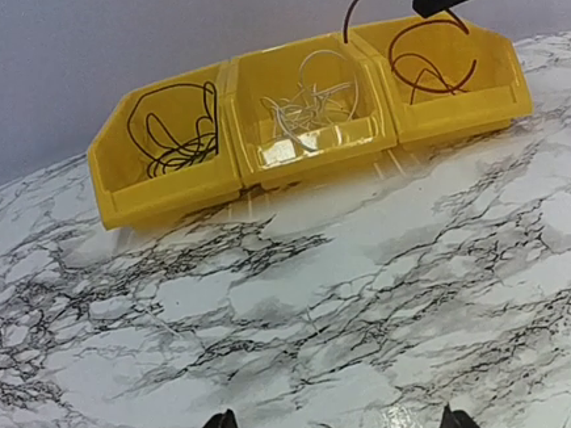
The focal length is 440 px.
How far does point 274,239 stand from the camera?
0.312 metres

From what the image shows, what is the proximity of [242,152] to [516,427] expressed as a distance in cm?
25.4

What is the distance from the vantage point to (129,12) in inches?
20.13

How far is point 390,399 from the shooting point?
19.0 centimetres

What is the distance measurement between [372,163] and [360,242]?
0.096m

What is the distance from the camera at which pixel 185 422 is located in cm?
21.0

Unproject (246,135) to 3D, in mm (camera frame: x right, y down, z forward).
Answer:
(-30, -59, 335)

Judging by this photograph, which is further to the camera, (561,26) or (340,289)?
(561,26)

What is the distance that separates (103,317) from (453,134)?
299mm

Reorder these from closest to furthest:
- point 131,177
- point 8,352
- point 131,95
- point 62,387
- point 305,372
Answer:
point 305,372, point 62,387, point 8,352, point 131,177, point 131,95

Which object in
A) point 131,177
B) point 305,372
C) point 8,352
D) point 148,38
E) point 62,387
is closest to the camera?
point 305,372

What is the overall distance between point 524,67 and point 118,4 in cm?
50.9

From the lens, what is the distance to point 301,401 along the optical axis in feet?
0.669

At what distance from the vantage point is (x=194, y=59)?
0.556 meters

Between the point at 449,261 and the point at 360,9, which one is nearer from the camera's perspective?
the point at 449,261

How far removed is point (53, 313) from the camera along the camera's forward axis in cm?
31.1

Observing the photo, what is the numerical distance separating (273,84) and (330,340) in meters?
0.309

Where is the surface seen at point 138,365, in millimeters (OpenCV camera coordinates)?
(-90, 91, 249)

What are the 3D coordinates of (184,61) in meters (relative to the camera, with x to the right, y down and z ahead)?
(-0.137, -0.201, 0.556)

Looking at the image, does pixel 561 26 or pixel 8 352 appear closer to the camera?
pixel 8 352

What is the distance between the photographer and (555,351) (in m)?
0.179

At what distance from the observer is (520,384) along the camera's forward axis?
174 millimetres

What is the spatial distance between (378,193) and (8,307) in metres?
0.328
